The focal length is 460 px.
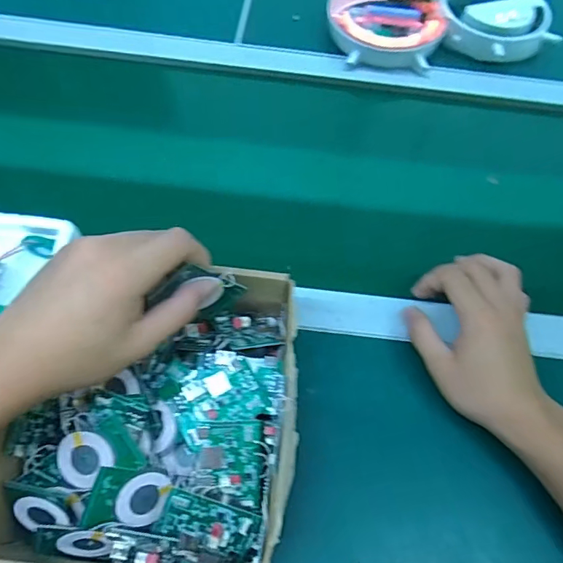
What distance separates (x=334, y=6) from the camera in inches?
25.21

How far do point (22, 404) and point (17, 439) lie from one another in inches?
2.67

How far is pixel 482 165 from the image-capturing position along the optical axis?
2.474ft

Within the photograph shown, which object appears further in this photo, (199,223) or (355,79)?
(199,223)

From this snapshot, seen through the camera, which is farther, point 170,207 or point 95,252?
point 170,207

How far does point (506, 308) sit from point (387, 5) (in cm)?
45.4

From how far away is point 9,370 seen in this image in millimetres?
258

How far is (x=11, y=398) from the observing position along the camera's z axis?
259 mm

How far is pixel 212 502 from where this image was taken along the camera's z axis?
0.297 metres

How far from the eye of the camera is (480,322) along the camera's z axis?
34.9 cm

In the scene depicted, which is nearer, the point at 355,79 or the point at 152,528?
the point at 152,528

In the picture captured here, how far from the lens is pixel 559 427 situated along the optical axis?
33.1 cm

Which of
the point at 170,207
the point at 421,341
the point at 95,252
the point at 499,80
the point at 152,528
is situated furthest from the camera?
the point at 170,207

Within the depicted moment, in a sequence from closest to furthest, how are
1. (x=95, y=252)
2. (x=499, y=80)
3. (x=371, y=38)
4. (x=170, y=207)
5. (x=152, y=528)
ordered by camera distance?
(x=95, y=252), (x=152, y=528), (x=371, y=38), (x=499, y=80), (x=170, y=207)

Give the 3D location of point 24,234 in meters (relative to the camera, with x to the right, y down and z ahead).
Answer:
(-0.215, -0.039, 0.397)

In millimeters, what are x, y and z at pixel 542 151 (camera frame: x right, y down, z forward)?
(413, -206, 720)

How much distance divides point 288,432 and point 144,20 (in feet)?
2.007

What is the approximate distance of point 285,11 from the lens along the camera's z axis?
2.120ft

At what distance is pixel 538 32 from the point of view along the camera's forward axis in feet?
1.983

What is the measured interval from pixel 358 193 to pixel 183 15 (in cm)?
37.8

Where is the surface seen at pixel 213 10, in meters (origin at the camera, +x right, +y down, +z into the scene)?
(-0.094, -0.378, 0.661)

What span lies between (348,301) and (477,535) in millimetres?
211

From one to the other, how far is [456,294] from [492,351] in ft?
0.168
